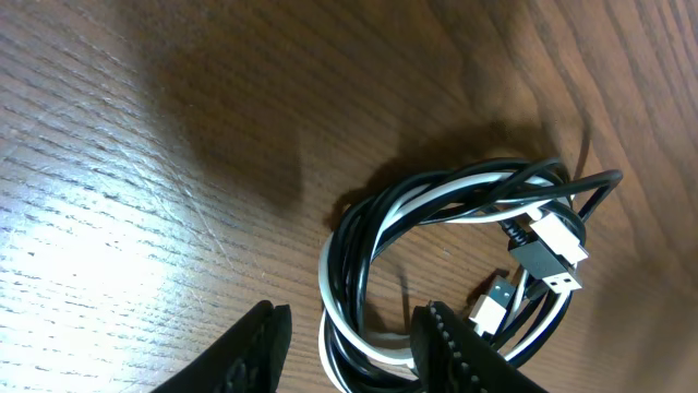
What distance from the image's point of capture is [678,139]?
0.624 feet

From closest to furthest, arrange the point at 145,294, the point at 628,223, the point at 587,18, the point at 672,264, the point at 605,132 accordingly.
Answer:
the point at 145,294 → the point at 587,18 → the point at 605,132 → the point at 628,223 → the point at 672,264

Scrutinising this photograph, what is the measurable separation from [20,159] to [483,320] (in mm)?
181

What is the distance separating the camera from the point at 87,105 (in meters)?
0.086

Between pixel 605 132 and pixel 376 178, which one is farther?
pixel 605 132

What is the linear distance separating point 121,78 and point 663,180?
26.5 centimetres

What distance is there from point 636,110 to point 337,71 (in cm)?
15.2

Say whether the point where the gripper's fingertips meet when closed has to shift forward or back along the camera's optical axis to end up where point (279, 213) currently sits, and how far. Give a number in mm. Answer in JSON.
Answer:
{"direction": "forward", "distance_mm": 23}

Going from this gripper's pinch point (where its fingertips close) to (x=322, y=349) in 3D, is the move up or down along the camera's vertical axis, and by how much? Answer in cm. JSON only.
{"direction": "down", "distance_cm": 2.3}

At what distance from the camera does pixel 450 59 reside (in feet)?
0.386

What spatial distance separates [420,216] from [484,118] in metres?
0.047

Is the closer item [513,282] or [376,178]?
[376,178]

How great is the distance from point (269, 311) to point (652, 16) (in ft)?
0.611

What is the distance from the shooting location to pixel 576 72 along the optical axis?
142 mm

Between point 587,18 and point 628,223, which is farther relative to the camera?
point 628,223

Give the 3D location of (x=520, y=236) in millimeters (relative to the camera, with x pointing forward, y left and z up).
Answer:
(147, -71, -16)

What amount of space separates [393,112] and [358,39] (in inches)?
1.02

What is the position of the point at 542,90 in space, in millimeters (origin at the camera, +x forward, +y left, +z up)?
(139, -75, 42)

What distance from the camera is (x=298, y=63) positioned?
10.0 centimetres

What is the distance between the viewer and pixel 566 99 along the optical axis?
0.479ft

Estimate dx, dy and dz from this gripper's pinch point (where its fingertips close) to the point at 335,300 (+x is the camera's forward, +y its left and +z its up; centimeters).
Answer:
(1.5, 0.4, 0.1)

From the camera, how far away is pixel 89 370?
0.116m

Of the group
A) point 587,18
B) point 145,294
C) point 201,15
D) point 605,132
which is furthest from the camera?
point 605,132

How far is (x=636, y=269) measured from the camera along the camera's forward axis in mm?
237

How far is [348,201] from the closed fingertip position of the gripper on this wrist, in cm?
4.5

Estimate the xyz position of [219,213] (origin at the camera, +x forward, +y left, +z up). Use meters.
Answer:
(0.110, 0.041, -0.005)

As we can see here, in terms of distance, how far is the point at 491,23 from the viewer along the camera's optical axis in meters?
0.118
